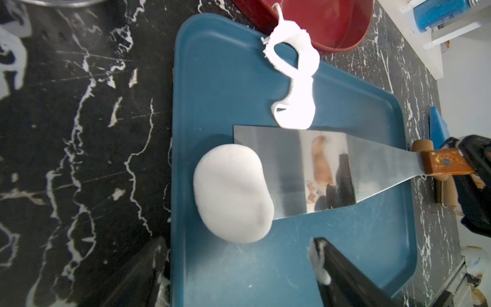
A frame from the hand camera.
Your fingertips get to the small round white dumpling wrapper if you move the hand 0.004 metres left, 0.003 metres up and 0.029 metres forward.
In the wrist camera view, aligning the jaws with the blue tray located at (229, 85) takes a move of 0.009 metres left and 0.068 metres up.
Moving straight along its axis, the tool tip reaches the level of the blue tray after 0.087 metres.
